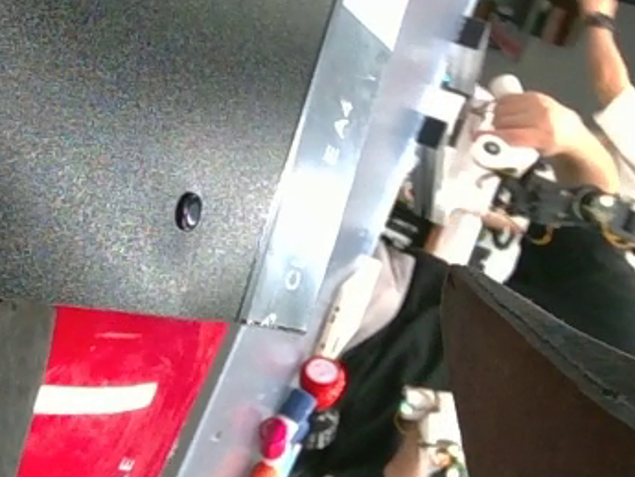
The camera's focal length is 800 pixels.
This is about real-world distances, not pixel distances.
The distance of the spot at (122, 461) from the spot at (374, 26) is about 5 inches.
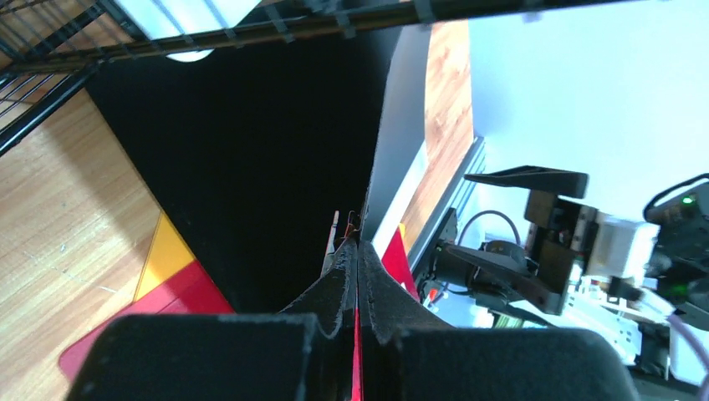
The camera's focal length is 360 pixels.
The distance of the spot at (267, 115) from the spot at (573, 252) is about 11 inches.
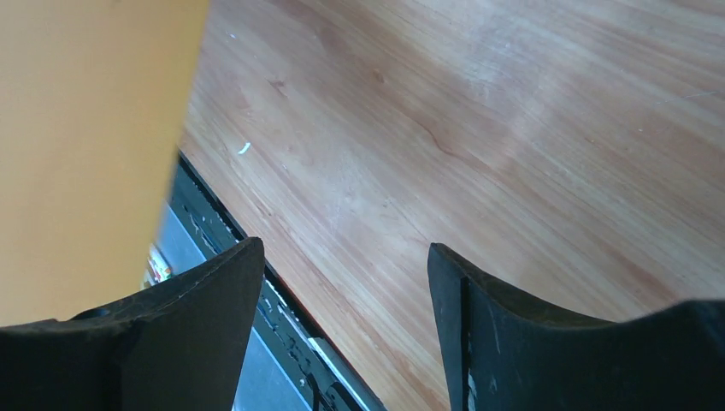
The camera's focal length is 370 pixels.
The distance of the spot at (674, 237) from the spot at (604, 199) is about 1 inch.
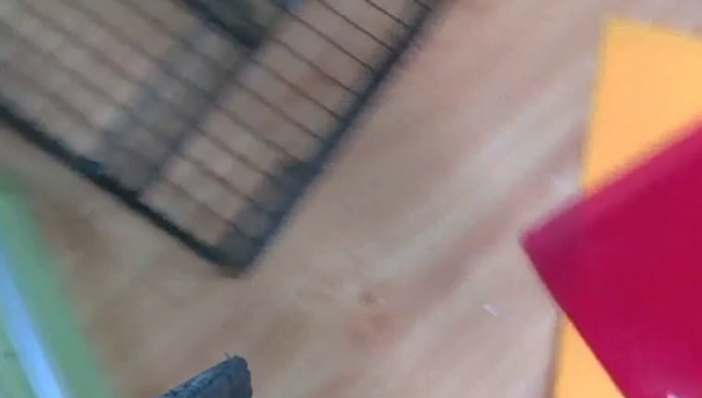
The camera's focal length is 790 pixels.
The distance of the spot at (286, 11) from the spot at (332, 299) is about 6 inches.
